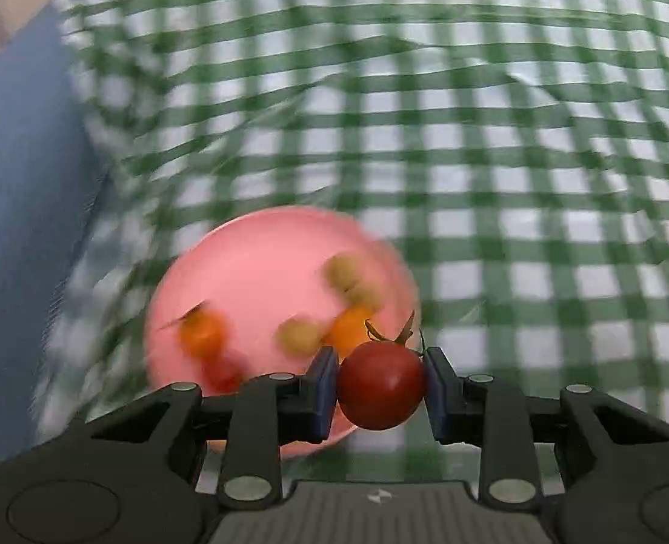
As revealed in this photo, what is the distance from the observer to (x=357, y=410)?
0.439 feet

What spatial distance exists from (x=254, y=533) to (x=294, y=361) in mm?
268

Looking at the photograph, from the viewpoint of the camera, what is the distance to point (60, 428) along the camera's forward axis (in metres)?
0.269

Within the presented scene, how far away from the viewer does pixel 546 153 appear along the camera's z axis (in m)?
0.406

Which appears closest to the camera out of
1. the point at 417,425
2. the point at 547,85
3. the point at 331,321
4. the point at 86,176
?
the point at 417,425

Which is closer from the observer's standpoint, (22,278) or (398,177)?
(22,278)

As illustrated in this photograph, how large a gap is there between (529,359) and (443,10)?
420 mm

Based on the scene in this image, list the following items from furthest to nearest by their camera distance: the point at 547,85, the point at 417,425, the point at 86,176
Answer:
the point at 547,85
the point at 86,176
the point at 417,425

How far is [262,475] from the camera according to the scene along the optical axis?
0.066m

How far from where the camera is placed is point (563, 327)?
0.310 meters

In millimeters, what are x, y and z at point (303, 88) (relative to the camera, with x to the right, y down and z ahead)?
(-38, -208, 483)

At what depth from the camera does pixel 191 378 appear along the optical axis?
31.5 cm

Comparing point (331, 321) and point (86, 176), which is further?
point (86, 176)

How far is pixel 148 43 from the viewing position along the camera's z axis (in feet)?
1.512

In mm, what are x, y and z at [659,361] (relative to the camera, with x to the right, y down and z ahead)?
(248, 74, 277)

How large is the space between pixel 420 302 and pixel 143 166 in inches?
12.46

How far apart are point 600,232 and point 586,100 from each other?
19.2 centimetres

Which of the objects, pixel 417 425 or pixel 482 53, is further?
pixel 482 53

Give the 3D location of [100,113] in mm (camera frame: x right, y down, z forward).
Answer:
(-236, -151, 385)

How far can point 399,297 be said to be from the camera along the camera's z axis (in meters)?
0.322

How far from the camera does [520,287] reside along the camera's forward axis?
1.095 ft

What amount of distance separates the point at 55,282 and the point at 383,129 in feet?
1.143

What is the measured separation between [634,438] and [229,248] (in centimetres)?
33.3
